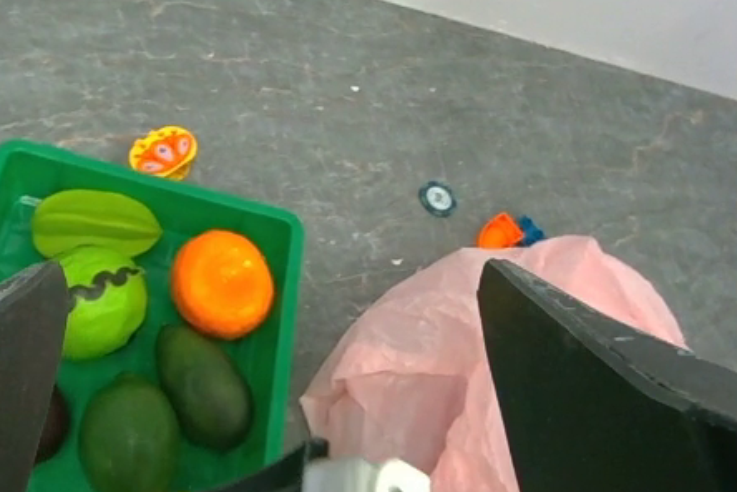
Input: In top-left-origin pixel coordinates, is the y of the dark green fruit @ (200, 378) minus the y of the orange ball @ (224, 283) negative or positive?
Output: positive
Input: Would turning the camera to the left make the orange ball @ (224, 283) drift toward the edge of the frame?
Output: no
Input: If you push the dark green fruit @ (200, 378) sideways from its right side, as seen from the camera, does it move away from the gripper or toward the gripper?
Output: away from the gripper
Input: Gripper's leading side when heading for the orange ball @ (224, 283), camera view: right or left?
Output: left
